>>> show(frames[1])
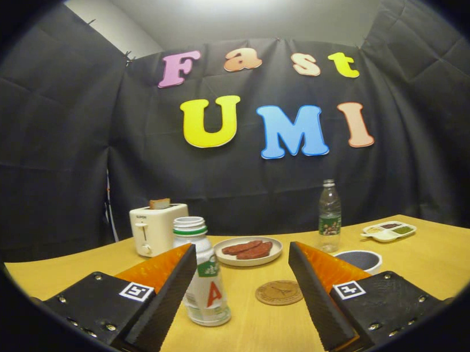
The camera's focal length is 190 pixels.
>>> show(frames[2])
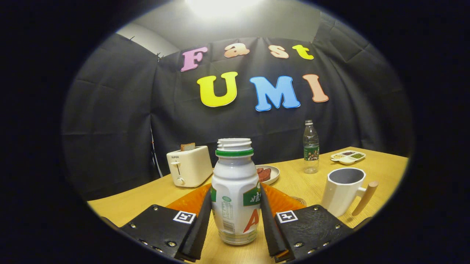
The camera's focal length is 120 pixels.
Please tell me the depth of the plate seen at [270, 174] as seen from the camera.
approximately 40.0 centimetres
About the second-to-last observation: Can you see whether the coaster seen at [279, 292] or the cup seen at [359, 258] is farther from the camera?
the coaster
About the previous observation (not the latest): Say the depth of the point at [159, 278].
approximately 8.8 centimetres
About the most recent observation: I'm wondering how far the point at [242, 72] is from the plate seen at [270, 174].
approximately 83.5 centimetres
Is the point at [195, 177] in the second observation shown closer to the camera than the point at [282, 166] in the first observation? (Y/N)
Y
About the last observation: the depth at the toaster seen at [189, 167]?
approximately 39.2 centimetres
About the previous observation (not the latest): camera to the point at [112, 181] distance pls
approximately 85.8 centimetres
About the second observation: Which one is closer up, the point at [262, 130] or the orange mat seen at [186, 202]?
the orange mat seen at [186, 202]
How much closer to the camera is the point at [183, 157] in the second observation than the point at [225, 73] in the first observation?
54.6 centimetres
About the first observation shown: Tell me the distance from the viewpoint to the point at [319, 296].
approximately 6.7 centimetres
